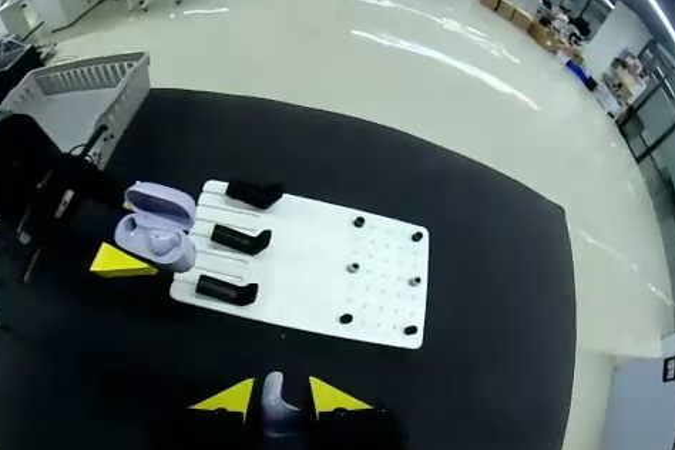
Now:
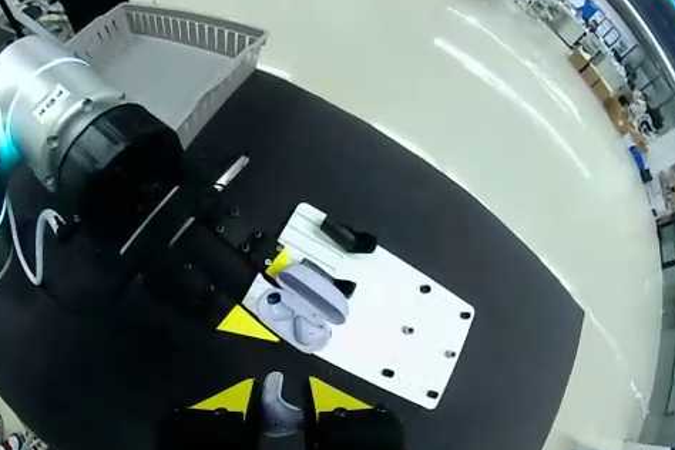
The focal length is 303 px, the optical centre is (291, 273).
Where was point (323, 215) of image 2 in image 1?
[226, 184]
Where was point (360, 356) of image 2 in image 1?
[309, 309]
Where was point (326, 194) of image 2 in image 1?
[237, 167]
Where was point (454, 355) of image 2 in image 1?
[421, 281]
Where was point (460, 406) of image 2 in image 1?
[450, 337]
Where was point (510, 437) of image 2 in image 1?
[530, 359]
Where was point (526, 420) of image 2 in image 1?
[541, 335]
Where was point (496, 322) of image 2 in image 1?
[458, 235]
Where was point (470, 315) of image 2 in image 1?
[423, 235]
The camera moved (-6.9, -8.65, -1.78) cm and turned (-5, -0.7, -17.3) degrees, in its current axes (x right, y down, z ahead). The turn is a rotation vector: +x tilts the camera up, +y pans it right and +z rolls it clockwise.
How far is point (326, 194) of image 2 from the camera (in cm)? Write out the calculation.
In image 1: (237, 167)
Lens distortion: too large to triangulate
Depth ≈ 38.3 cm
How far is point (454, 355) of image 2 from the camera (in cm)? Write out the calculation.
In image 1: (421, 281)
Lens distortion: too large to triangulate
Depth ≈ 36.1 cm
